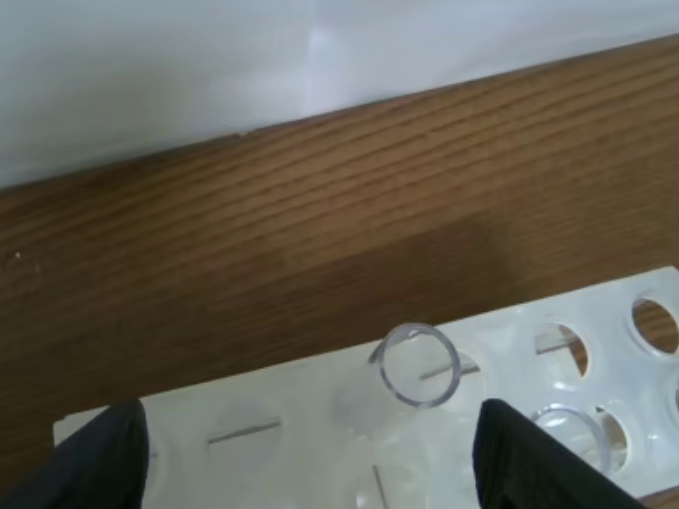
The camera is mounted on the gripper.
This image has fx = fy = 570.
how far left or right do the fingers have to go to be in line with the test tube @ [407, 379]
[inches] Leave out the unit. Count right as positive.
+0.9
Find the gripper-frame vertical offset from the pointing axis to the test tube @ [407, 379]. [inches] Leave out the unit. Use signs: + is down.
+1.0
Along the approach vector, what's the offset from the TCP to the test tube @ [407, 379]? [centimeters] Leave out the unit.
4.2
